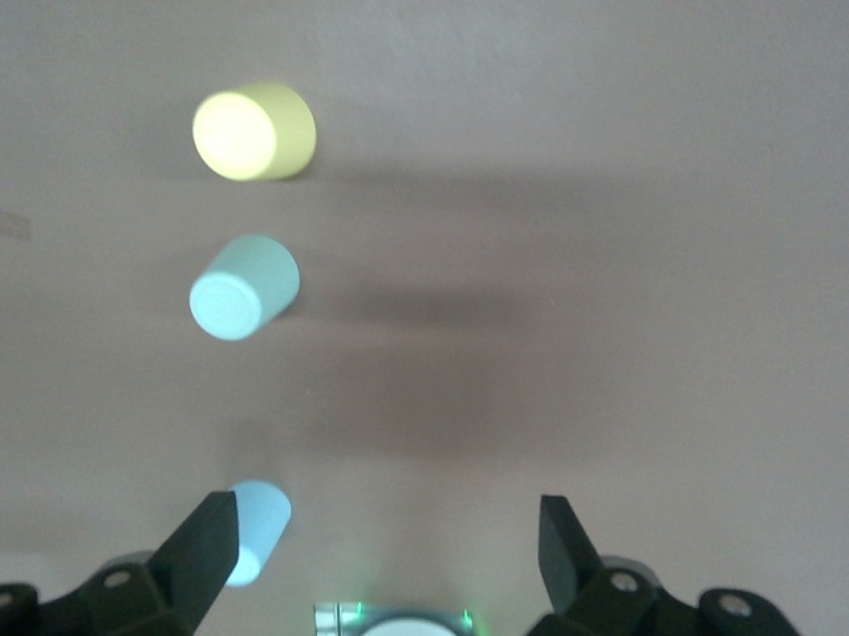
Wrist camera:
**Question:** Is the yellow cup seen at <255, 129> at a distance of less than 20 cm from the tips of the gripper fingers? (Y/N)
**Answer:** N

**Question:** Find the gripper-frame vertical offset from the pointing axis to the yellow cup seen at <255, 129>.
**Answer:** up: 16.6 cm

